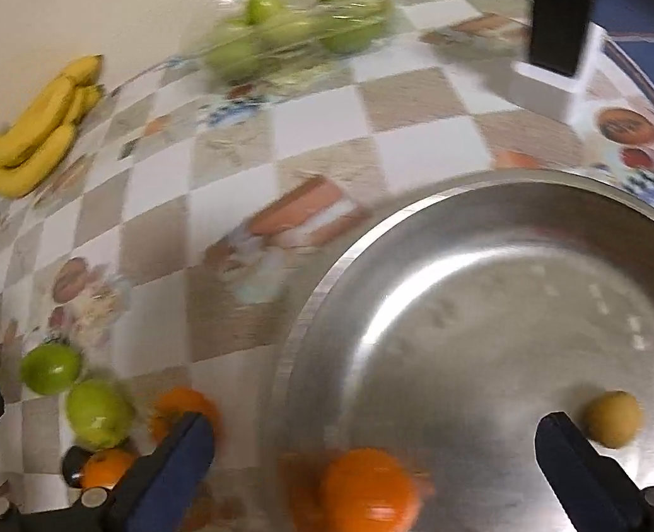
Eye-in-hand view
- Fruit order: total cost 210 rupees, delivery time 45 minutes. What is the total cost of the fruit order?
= 210 rupees
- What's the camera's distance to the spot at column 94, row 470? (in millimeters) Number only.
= 165
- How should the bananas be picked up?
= Grip them gently so the soft fruit doesn't bruise.
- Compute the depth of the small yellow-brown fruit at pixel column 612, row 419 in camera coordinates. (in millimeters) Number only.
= 118
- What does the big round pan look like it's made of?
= Shiny metal
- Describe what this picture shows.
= A gripper with dark fingers is above a table with a checkered cloth, where a large shiny round pan holds an orange fruit and a small yellow-brown one, with bananas and other fruit lying around it.
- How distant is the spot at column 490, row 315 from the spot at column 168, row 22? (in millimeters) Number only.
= 462
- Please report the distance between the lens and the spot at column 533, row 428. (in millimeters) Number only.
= 144
